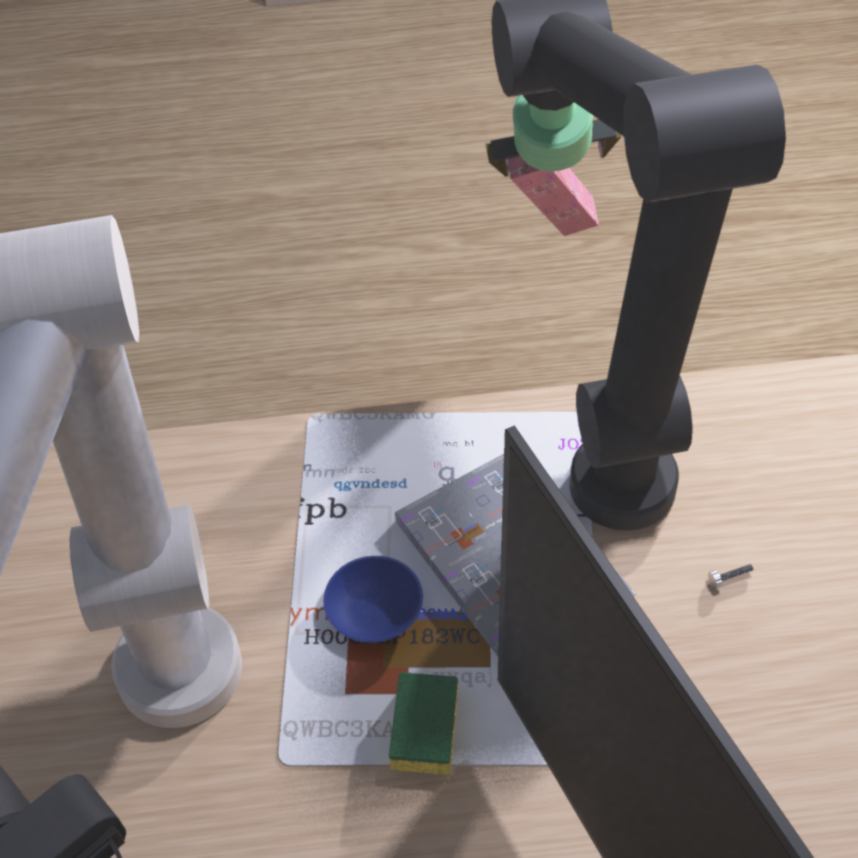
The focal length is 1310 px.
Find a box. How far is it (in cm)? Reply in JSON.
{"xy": [556, 196], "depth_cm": 150.4}
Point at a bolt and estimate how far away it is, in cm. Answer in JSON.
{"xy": [727, 576], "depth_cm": 133.2}
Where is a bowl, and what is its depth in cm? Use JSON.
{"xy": [372, 599], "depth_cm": 133.4}
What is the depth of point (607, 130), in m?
1.404
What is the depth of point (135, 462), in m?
1.033
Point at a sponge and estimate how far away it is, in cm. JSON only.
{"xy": [424, 723], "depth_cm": 121.9}
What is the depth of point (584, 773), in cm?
102.7
